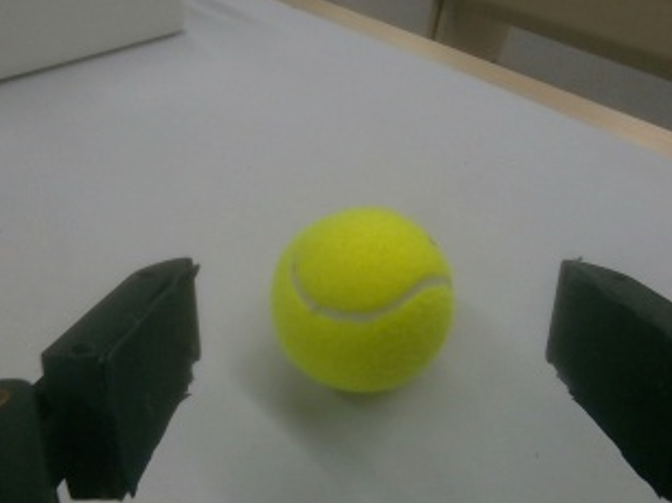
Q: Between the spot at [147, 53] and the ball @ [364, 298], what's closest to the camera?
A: The ball @ [364, 298].
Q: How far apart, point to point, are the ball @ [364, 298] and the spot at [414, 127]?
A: 223 mm.
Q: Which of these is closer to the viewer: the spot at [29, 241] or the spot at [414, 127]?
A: The spot at [29, 241].
